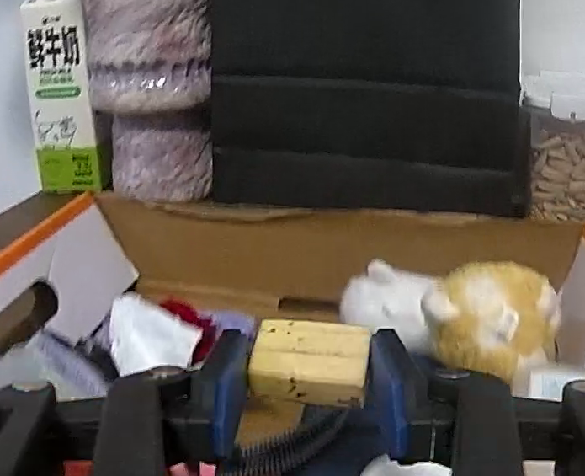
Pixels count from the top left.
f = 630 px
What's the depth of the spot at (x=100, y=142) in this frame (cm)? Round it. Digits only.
63
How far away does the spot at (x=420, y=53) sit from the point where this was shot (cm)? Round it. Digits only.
46
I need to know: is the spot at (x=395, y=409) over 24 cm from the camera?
No
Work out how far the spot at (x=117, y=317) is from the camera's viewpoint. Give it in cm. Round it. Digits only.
32
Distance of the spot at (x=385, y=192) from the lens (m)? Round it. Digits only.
0.51
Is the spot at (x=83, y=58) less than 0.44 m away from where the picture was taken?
No
